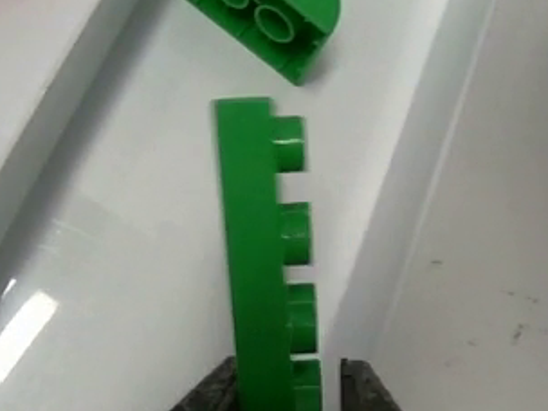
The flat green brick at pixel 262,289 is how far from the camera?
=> 0.117 meters
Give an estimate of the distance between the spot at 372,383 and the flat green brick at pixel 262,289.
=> 0.027 meters
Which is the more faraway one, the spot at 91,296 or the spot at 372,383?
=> The spot at 91,296
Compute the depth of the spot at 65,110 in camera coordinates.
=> 0.202 meters
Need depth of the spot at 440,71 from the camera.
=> 0.237 meters
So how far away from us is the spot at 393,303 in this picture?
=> 0.208 meters
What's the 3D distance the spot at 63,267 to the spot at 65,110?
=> 0.043 meters
